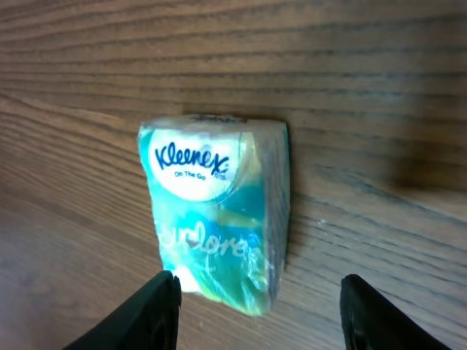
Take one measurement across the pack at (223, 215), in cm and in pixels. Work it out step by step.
True span: about 5.3 cm
Endpoints: (153, 215), (289, 215)
Span in the image = 289 - 153 = 136 px
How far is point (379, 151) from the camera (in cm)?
11.0
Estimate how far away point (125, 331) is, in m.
0.061
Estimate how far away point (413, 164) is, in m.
0.107
